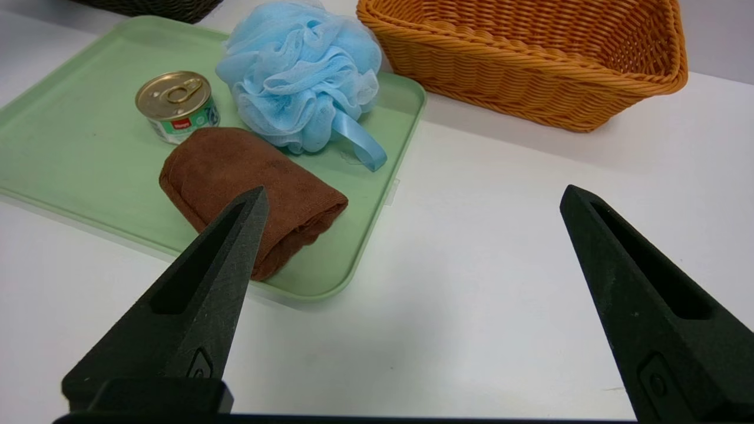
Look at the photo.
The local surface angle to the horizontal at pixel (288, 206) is 16 degrees.
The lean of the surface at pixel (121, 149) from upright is 90 degrees.
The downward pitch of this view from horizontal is 56 degrees.
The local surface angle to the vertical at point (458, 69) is 24 degrees.
